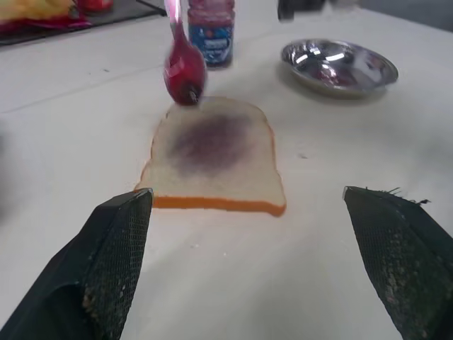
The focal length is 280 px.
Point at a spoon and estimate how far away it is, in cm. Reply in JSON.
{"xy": [185, 74], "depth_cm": 16.0}
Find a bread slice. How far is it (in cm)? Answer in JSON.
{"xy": [213, 159], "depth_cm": 22.1}
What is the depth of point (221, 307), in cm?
15.2
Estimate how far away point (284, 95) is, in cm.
32.2
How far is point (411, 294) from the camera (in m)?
0.066
